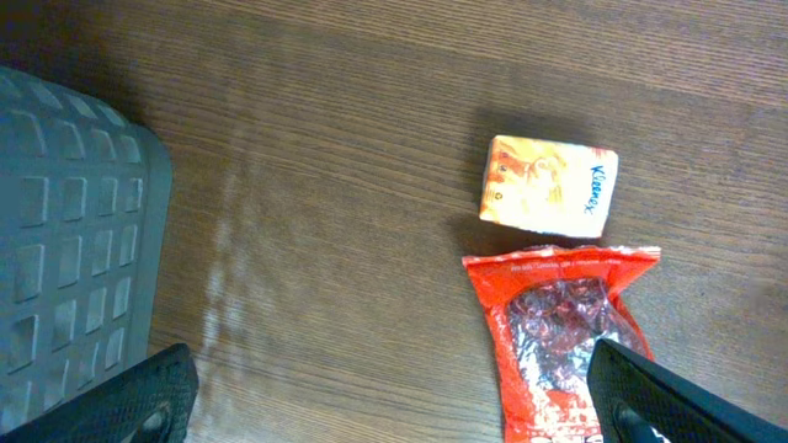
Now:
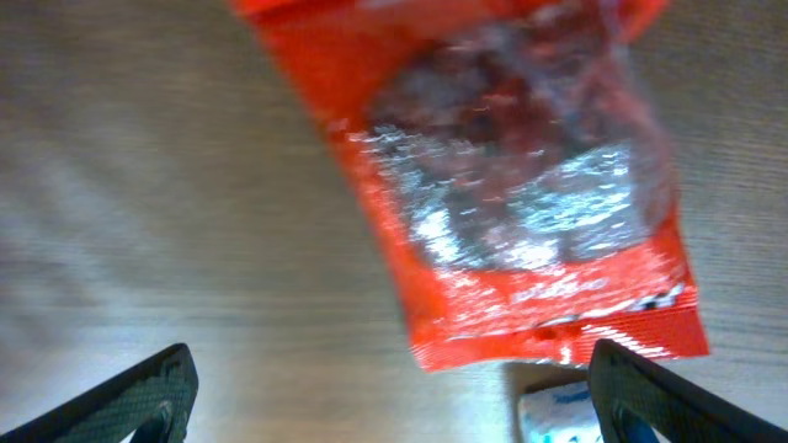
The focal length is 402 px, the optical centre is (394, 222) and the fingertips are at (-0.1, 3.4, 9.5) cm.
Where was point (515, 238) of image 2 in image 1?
[569, 374]
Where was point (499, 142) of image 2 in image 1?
[561, 325]
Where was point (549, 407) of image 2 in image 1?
out of view
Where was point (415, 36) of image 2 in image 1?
[529, 281]
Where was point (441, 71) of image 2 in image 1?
[538, 295]
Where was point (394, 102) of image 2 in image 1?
[519, 304]
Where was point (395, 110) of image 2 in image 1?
[519, 307]
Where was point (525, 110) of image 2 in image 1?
[572, 314]
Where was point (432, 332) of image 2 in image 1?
[521, 432]
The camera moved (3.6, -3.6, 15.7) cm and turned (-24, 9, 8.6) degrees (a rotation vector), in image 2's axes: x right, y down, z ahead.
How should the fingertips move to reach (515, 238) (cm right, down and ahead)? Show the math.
In image 1: (569, 374)
Lens distortion: small
With the camera's turn undone = (569, 374) rotated by (24, -9, -8.6) degrees = (497, 176)
Shift in y = 176 - 238 = -62 px
Pixels from centre = 176 - 222 = -46 px
Depth = (focal length * move down - pixels from centre * move ahead) / shift = (402 * (-3.6) - (-46) * 15.7) / (-62) = (-1447.2 - (-722.2)) / (-62) = -725 / (-62) = 11.7 cm
Right of the camera = (x - centre x) * depth / focal length = (515 - 394) * 11.7 / 402 = 3.5 cm
Down from the camera = (y - centre y) * depth / focal length = (238 - 222) * 11.7 / 402 = 0.5 cm
From the fingertips = (right, down, depth) - fingertips = (3.5, 0.5, 11.7) - (-0.1, 3.4, 9.5) = (3.6, -2.9, 2.2) cm
If I closed now, would that point be between the fingertips? no
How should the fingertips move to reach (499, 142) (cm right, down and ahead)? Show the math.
In image 1: (561, 325)
Lens distortion: small
With the camera's turn undone = (561, 325) rotated by (24, -9, -8.6) degrees = (490, 133)
Shift in x = 490 - 499 = -9 px, too small to triangulate
Estimated depth ≈ 10.2 cm
Right of the camera = (x - centre x) * depth / focal length = (499 - 394) * 10.2 / 402 = 2.7 cm
Down from the camera = (y - centre y) * depth / focal length = (142 - 222) * 10.2 / 402 = -2.0 cm
From the fingertips = (right, down, depth) - fingertips = (2.7, -2.0, 10.2) - (-0.1, 3.4, 9.5) = (2.8, -5.4, 0.7) cm
If I closed now, would that point be between the fingertips? no
